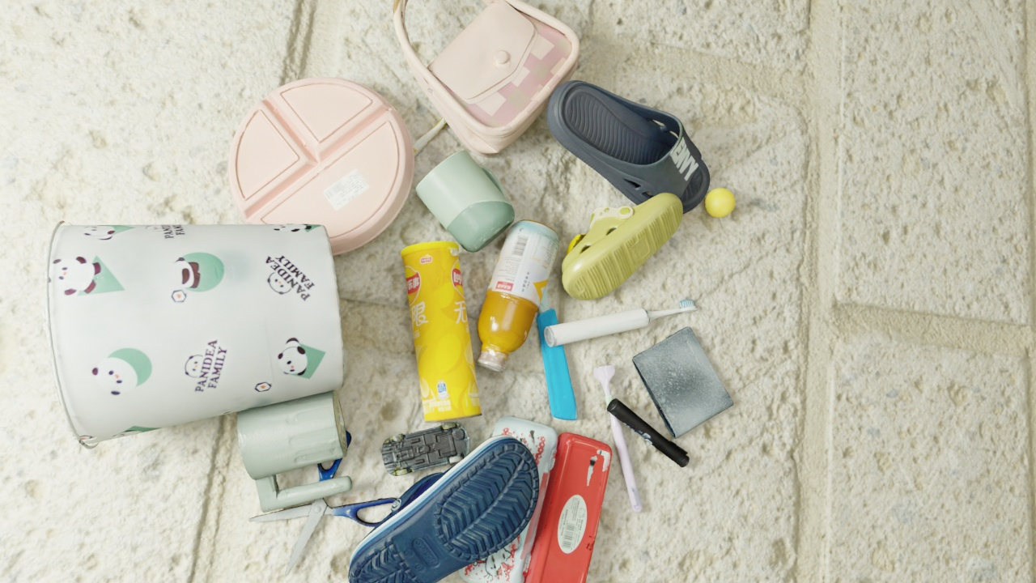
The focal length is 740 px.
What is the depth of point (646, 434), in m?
0.930
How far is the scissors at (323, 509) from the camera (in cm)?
86.3
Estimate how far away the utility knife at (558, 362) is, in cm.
94.7
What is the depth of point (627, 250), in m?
0.924
